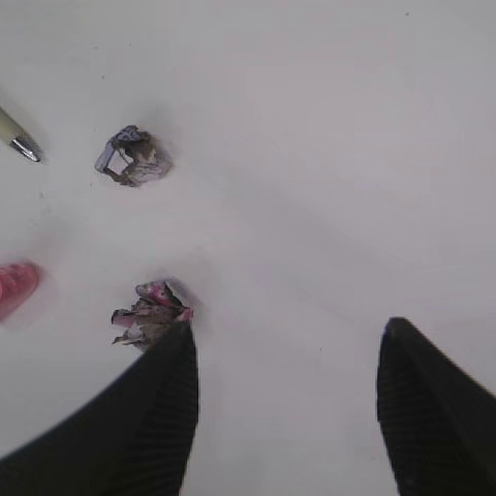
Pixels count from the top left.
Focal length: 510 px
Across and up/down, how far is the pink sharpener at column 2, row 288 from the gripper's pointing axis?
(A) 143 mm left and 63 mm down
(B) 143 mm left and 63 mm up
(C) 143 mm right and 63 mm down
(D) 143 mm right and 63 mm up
(A)

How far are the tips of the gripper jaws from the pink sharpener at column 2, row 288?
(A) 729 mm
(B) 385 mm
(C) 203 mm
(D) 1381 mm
(C)

